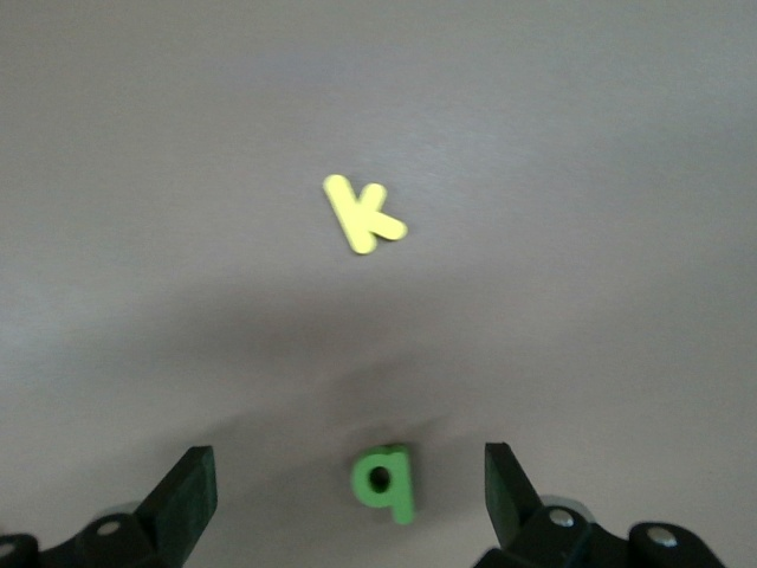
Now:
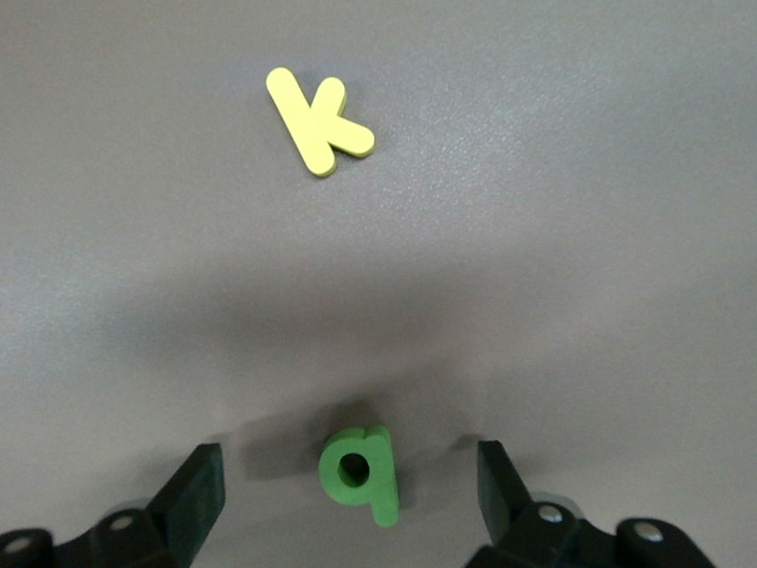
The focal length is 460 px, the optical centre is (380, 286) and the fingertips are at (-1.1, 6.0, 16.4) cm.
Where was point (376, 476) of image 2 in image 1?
[397, 483]
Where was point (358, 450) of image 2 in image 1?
[383, 463]
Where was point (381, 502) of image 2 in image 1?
[400, 504]
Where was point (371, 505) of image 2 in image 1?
[392, 507]
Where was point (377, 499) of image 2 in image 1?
[397, 502]
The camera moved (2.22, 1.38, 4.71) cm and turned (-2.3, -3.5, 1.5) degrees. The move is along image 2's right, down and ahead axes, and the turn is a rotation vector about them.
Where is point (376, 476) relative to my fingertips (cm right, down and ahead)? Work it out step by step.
In image 1: (397, 483)
Lens distortion: small
Corrected for the turn = (397, 483) rotated by (2.3, 3.5, -1.5) degrees = (430, 461)
Disparity in x = 430 - 376 = 54 px
Pixels from centre = 430 - 380 = 50 px
Depth = (focal length * move right - pixels from centre * move ahead) / disparity = (460 * 2.22 - 50 * 4.71) / 54 = (1021.2 - 235.5) / 54 = 785.7 / 54 = 14.6 cm
Right of the camera = (x - centre x) * depth / focal length = (376 - 380) * 14.6 / 460 = -0.1 cm
Down from the camera = (y - centre y) * depth / focal length = (476 - 286) * 14.6 / 460 = 6.0 cm
Offset = (right, down, depth) - fingertips = (-0.1, 6.0, 14.6) - (-1.1, 6.0, 16.4) = (1.0, 0.0, -1.8) cm
Between the fingers? yes
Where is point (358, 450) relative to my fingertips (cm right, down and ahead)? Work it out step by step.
In image 1: (383, 463)
Lens distortion: small
Corrected for the turn = (383, 463) rotated by (2.3, 3.5, -1.5) degrees = (415, 442)
Disparity in x = 415 - 358 = 57 px
Pixels from centre = 415 - 380 = 35 px
Depth = (focal length * move right - pixels from centre * move ahead) / disparity = (460 * 2.22 - 35 * 4.71) / 57 = (1021.2 - 164.85) / 57 = 856.35 / 57 = 15.0 cm
Right of the camera = (x - centre x) * depth / focal length = (358 - 380) * 15.0 / 460 = -0.7 cm
Down from the camera = (y - centre y) * depth / focal length = (450 - 286) * 15.0 / 460 = 5.3 cm
Offset = (right, down, depth) - fingertips = (-0.7, 5.3, 15.0) - (-1.1, 6.0, 16.4) = (0.4, -0.7, -1.4) cm
Between the fingers? yes
